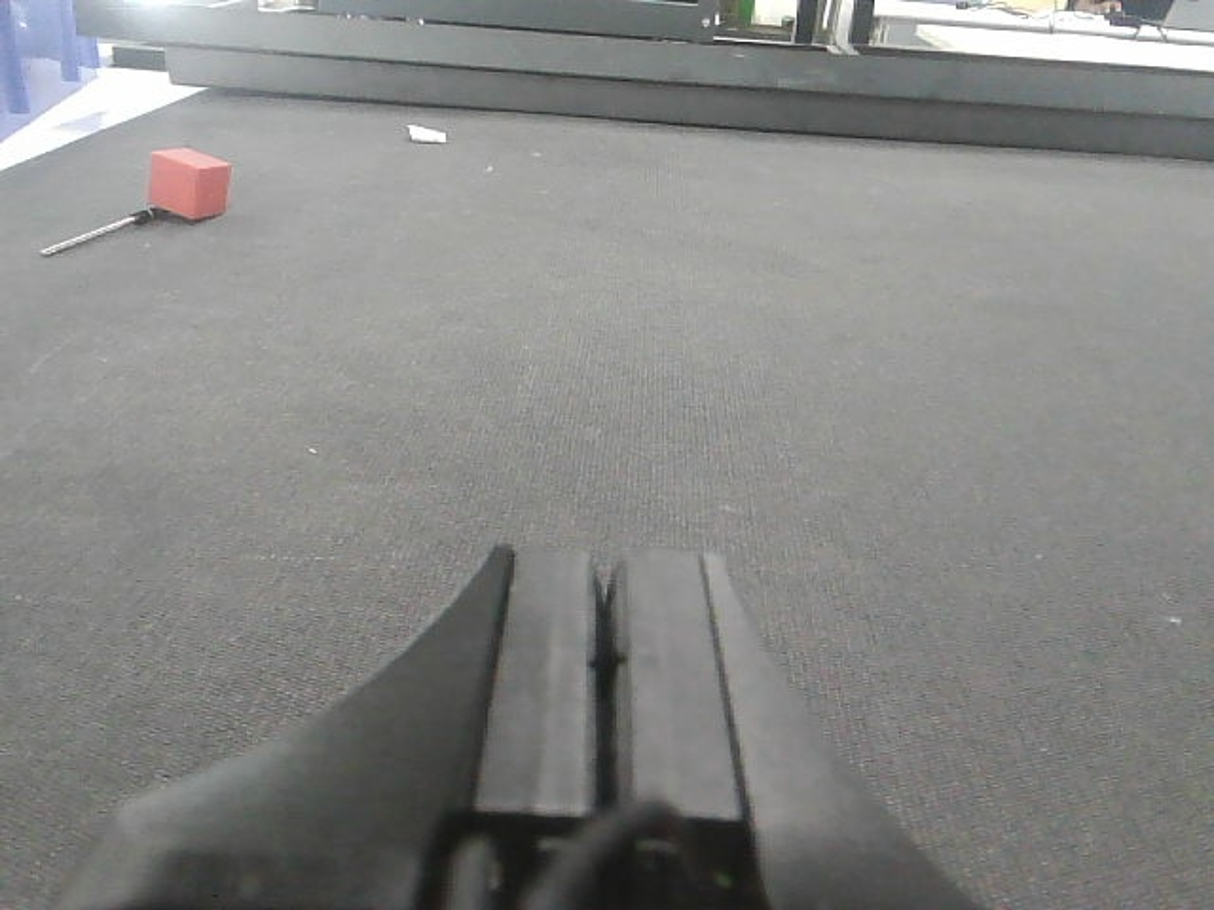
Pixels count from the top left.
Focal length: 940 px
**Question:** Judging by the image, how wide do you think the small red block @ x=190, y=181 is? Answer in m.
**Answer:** About 0.048 meters.

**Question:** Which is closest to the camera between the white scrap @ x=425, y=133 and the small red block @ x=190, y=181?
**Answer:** The small red block.

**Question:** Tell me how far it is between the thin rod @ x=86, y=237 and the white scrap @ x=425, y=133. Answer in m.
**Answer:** About 0.385 meters.

